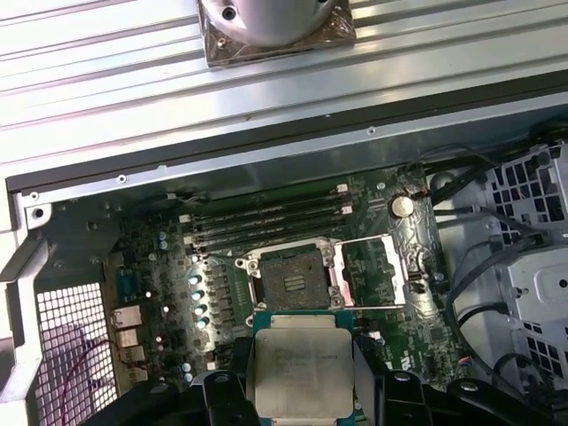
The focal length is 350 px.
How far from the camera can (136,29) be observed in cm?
38.5

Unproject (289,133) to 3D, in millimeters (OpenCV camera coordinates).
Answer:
(4, -45, 191)

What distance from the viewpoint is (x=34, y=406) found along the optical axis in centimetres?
19.5

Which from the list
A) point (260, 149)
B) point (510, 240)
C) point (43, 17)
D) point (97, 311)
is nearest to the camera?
point (260, 149)

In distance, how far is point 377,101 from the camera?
1.176 ft

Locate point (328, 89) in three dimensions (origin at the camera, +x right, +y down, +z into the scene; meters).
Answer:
(0.049, -0.133, 0.365)

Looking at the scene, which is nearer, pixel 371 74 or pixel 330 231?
pixel 330 231

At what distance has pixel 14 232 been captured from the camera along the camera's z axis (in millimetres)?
191

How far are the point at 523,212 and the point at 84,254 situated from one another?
0.356 m

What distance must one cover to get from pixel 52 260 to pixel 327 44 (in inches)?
12.49

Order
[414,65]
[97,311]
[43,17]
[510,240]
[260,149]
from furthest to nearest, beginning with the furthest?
[43,17], [414,65], [510,240], [97,311], [260,149]

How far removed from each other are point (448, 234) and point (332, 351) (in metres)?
0.243

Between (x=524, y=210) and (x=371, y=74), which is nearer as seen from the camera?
(x=524, y=210)

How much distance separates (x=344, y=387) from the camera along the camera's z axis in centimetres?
15.3

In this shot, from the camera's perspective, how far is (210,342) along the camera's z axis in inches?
12.94

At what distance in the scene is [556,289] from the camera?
247 mm

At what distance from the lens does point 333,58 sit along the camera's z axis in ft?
1.210

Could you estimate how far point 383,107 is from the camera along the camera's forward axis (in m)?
0.191

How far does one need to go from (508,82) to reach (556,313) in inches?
6.60

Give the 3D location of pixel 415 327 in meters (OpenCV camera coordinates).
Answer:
(0.125, 0.103, 0.327)

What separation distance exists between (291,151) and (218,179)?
0.334ft

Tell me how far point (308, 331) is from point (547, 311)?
0.652 feet
